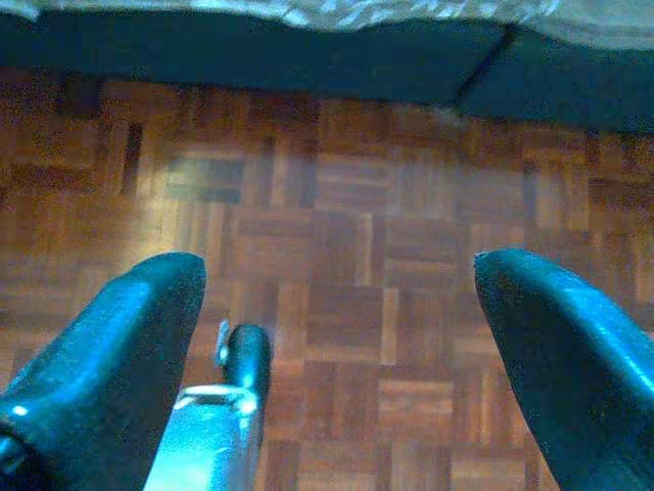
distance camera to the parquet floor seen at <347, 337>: 68.1 cm
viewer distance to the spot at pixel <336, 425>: 66.5 cm
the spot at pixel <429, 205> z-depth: 71.8 cm
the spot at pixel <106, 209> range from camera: 67.3 cm
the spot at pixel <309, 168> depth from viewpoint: 70.8 cm
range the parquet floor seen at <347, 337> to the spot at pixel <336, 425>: 14.3 cm
